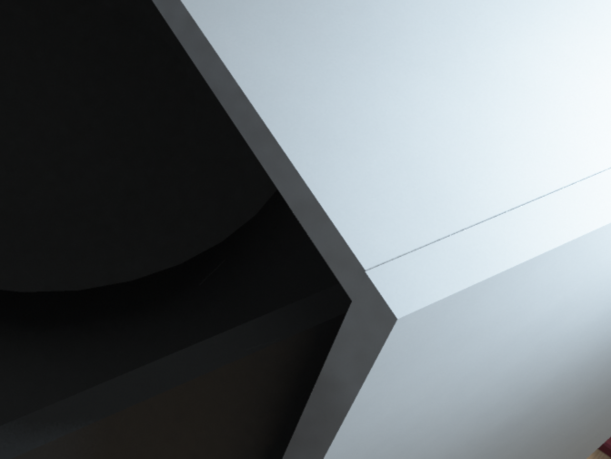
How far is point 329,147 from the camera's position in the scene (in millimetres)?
225

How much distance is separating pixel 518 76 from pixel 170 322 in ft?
0.509

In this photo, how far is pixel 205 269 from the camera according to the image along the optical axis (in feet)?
1.176

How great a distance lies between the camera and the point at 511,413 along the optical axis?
14.01 inches

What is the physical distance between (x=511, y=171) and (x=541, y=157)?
10 millimetres

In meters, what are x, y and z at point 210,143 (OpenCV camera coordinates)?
(-0.037, -0.034, 0.383)

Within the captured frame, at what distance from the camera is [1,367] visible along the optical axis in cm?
32.2

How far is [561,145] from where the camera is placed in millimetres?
240

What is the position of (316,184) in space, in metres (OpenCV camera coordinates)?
(0.003, -0.010, 0.218)

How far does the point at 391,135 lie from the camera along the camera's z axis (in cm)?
23.1

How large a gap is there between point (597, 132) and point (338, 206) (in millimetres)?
75

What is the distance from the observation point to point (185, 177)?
372 millimetres

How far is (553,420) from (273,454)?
0.529 feet

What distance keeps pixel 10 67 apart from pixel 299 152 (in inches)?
8.28

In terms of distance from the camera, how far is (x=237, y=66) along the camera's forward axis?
23.5 centimetres

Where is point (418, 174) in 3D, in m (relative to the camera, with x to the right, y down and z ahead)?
(0.026, -0.013, 0.226)

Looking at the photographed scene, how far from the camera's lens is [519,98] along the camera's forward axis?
24.7 cm
